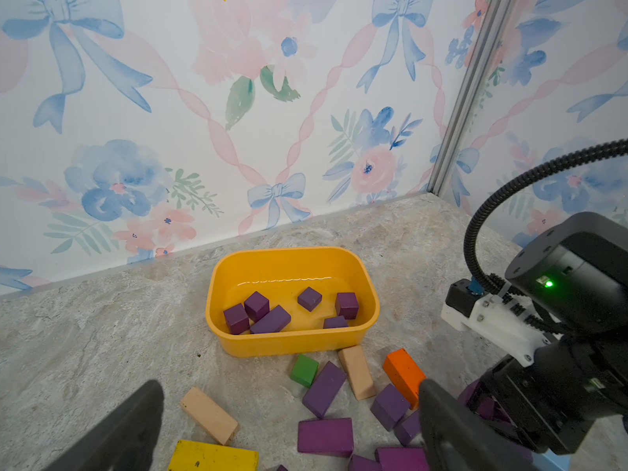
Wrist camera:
Looking through the camera, the surface at (596, 303) is about 7 in away.
Looking through the camera, the surface at (570, 182) is about 23 in away.
Looking through the camera, the surface at (101, 316) is about 16 in away.
Looking through the camera, the surface at (600, 351) is about 8 in away.
Looking through the camera, the surface at (528, 261) is about 8 in away.
Looking through the camera, the surface at (501, 247) is about 24 in away.
